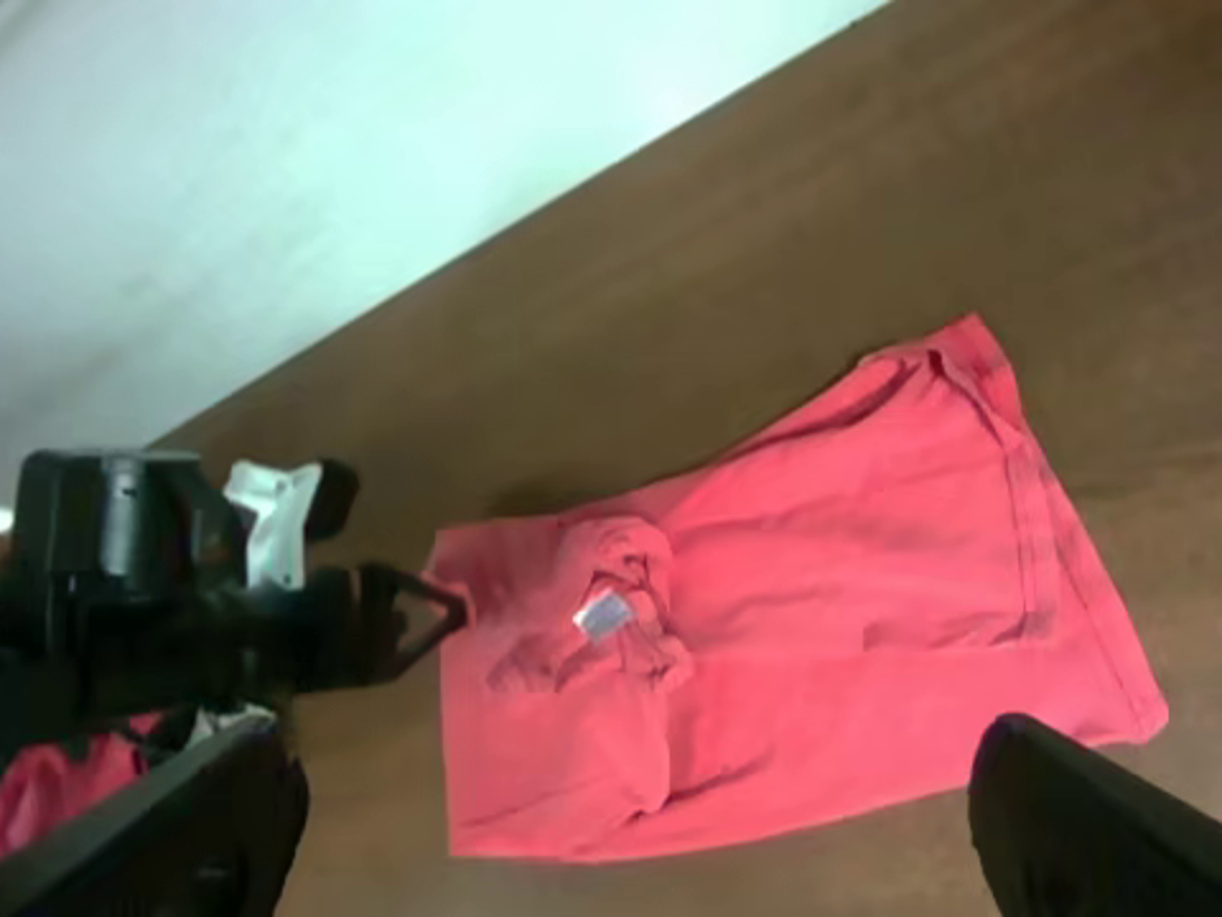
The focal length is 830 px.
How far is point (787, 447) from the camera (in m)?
0.561
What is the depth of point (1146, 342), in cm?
48.0
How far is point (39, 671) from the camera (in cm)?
32.7
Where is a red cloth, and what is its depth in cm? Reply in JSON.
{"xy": [856, 574], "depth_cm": 51.8}
